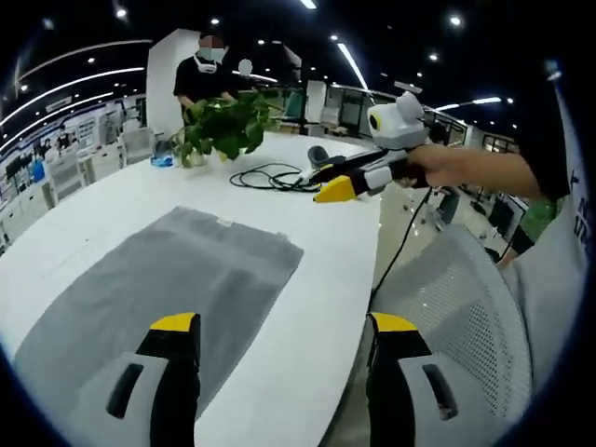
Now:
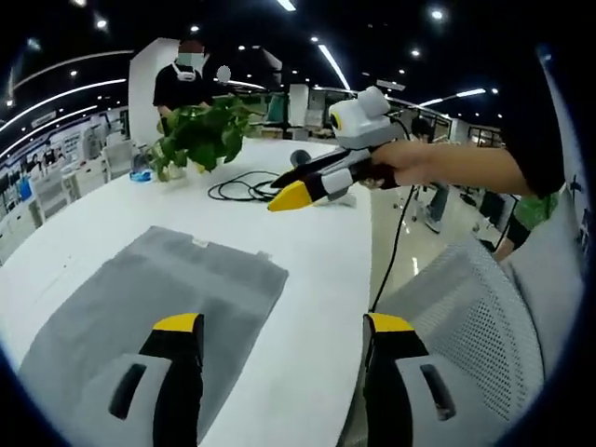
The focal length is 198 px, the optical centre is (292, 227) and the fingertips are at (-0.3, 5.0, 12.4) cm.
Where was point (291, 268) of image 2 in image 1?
[306, 248]
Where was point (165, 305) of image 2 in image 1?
[188, 277]
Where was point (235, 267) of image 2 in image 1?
[256, 245]
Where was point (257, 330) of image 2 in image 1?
[274, 298]
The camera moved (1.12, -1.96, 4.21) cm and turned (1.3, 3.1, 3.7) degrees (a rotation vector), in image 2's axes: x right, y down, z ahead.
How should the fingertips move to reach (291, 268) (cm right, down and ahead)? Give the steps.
Match in image 1: (306, 248)
Lens distortion: small
Corrected for the turn = (306, 248) rotated by (-1.3, -3.1, -3.7) degrees = (297, 252)
Parallax in y = 252 − 268 = -16 px
Pixels from centre = 252 − 227 = 25 px
Depth = (focal length × move down − pixels from centre × move ahead) / parallax = (198 × (-1.96) − 25 × 4.21) / (-16) = (-388.08 − 105.25) / (-16) = -493.33 / (-16) = 30.8 cm
Right of the camera ≈ -0.2 cm
Down from the camera ≈ 6.6 cm
From the fingertips = (right, down, depth) − fingertips = (-0.2, 6.6, 30.8) − (-0.3, 5.0, 12.4) = (0.1, 1.6, 18.4) cm
Between the fingers? no
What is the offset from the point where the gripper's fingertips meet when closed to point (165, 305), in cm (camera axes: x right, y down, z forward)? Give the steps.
Match in image 1: (188, 277)
Lens distortion: too large to triangulate
Estimated depth ≈ 22.2 cm
Right of the camera ≈ -18.0 cm
Down from the camera ≈ 11.2 cm
From the fingertips = (right, down, depth) − fingertips = (-18.0, 11.2, 22.2) − (-0.3, 5.0, 12.4) = (-17.7, 6.2, 9.8) cm
Between the fingers? no
